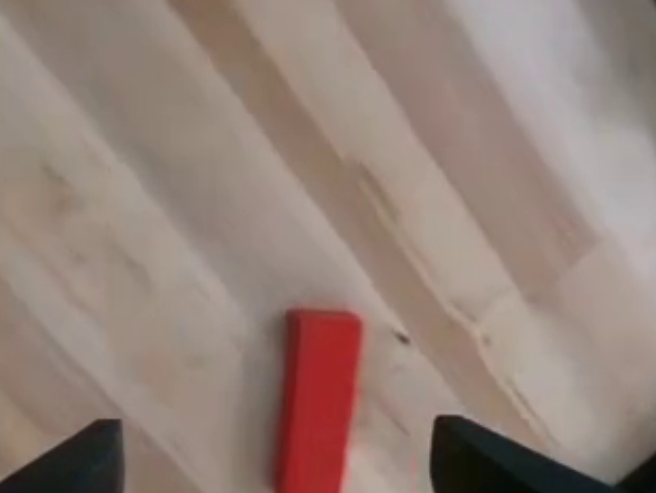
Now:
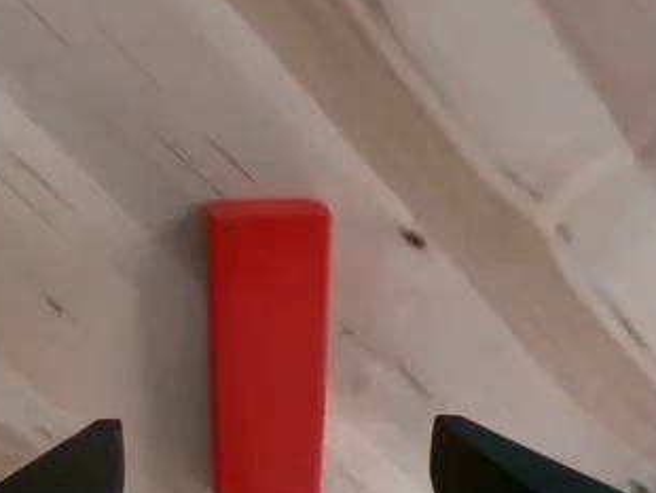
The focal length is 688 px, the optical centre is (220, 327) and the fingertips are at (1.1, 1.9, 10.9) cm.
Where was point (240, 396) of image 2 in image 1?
[303, 423]
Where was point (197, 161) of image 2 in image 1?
[287, 285]
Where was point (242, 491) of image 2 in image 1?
[296, 484]
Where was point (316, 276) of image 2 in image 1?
[353, 355]
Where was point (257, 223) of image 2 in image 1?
[320, 321]
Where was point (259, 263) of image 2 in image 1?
[323, 345]
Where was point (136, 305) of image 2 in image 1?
[242, 368]
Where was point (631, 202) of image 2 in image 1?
[523, 327]
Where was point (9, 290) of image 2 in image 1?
[166, 352]
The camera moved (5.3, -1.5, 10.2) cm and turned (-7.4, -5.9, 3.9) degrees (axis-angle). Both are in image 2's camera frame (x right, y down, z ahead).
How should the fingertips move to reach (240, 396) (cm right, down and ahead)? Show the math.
In image 1: (303, 423)
Lens distortion: small
Corrected for the turn = (303, 423) rotated by (7.4, 5.9, -3.9) degrees = (378, 326)
Disparity in x = 378 - 240 = 138 px
Pixels from centre = 378 - 220 = 158 px
Depth = (focal length * move right - pixels from centre * move ahead) / disparity = (688 * 5.3 - 158 * 10.2) / 138 = (3646.4 - 1611.6) / 138 = 2034.8 / 138 = 14.7 cm
Right of the camera = (x - centre x) * depth / focal length = (240 - 220) * 14.7 / 688 = 0.4 cm
Down from the camera = (y - centre y) * depth / focal length = (396 - 327) * 14.7 / 688 = 1.5 cm
From the fingertips = (right, down, depth) - fingertips = (0.4, 1.5, 14.7) - (1.1, 1.9, 10.9) = (-0.7, -0.4, 3.8) cm
Would the fingertips close on that exact spot? no
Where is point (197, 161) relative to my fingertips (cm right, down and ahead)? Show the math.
In image 1: (287, 285)
Lens distortion: small
Corrected for the turn = (287, 285) rotated by (7.4, 5.9, -3.9) degrees = (355, 186)
Disparity in x = 355 - 197 = 158 px
Pixels from centre = 355 - 220 = 135 px
Depth = (focal length * move right - pixels from centre * move ahead) / disparity = (688 * 5.3 - 135 * 10.2) / 158 = (3646.4 - 1377) / 158 = 2269.4 / 158 = 14.4 cm
Right of the camera = (x - centre x) * depth / focal length = (197 - 220) * 14.4 / 688 = -0.5 cm
Down from the camera = (y - centre y) * depth / focal length = (161 - 327) * 14.4 / 688 = -3.5 cm
From the fingertips = (right, down, depth) - fingertips = (-0.5, -3.5, 14.4) - (1.1, 1.9, 10.9) = (-1.6, -5.4, 3.5) cm
Would the fingertips close on that exact spot? no
